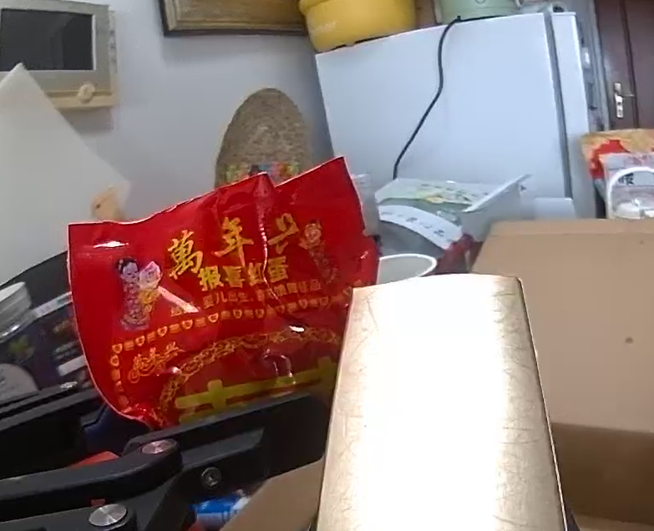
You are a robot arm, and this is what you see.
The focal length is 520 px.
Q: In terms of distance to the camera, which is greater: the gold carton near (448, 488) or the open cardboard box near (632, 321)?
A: The open cardboard box.
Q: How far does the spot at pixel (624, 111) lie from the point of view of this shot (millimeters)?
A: Roughly 3085 millimeters.
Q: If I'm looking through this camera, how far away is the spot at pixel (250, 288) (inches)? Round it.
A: Roughly 5 inches.
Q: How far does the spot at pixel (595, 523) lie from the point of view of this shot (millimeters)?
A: Roughly 298 millimeters.
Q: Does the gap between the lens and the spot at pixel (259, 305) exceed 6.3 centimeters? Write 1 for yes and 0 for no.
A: 1
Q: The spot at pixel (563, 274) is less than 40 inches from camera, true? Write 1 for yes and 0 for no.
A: 1
